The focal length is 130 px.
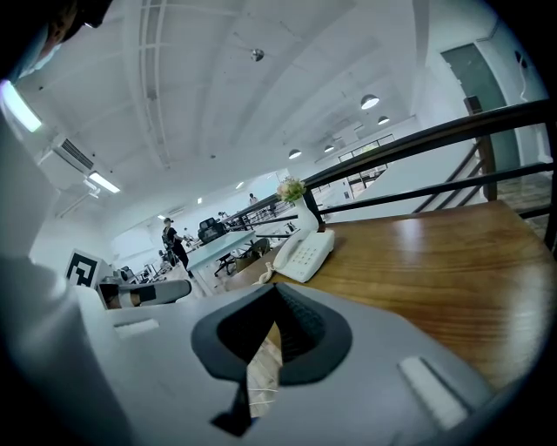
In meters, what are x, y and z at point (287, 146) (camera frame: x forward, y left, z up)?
(5.301, -0.475, 3.235)

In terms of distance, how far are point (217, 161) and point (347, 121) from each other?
5.375 metres

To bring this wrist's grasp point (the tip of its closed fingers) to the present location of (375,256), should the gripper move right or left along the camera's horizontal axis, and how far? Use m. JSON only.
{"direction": "right", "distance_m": 0.300}

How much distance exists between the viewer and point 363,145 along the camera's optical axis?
4.675 metres

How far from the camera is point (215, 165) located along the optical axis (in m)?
4.225

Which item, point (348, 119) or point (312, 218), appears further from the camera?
point (348, 119)

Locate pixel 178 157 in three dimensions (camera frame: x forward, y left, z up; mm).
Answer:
(3511, 3228, 2099)

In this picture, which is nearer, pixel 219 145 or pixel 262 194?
pixel 219 145

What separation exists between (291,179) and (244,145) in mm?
4787

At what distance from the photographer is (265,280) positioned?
1.507ft

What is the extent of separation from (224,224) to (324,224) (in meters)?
2.448

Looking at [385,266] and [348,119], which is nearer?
[385,266]

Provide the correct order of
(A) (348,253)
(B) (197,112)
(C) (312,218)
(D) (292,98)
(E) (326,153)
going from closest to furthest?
(A) (348,253), (C) (312,218), (B) (197,112), (D) (292,98), (E) (326,153)

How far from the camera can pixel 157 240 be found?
4.413m

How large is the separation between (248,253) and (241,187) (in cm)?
460.6

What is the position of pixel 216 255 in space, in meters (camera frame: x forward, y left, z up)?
(1.196, 0.589, -0.340)

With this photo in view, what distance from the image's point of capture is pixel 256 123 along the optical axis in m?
3.637

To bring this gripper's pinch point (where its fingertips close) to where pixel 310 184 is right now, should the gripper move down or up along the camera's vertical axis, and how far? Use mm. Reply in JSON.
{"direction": "up", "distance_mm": 291}

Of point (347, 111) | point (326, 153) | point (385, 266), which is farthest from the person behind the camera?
point (326, 153)

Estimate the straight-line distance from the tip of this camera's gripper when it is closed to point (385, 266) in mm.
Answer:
343

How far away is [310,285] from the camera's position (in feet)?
1.176

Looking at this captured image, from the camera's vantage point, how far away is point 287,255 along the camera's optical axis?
0.479 meters

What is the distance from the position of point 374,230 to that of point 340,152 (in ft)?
21.189

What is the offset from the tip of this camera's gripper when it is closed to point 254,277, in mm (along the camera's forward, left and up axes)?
(429, 88, -190)

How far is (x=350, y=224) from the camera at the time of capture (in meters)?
0.619

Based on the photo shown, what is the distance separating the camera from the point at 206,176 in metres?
4.195

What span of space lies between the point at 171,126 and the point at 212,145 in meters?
1.505
